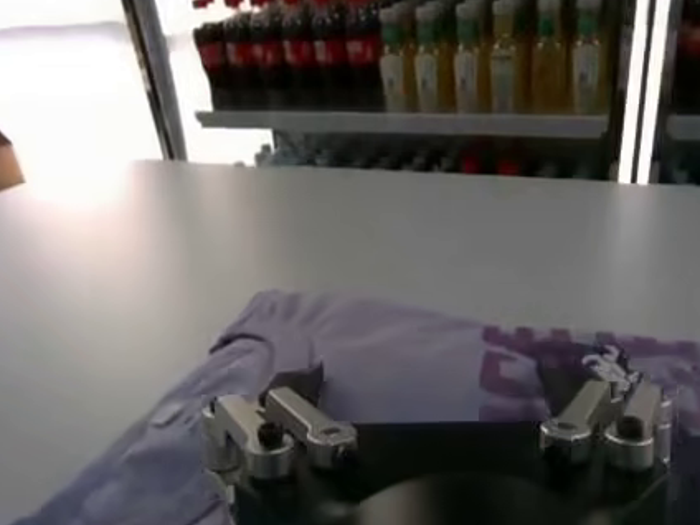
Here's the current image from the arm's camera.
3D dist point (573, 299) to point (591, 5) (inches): 30
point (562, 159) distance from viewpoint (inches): 45
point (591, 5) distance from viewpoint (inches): 34
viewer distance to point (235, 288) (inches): 16
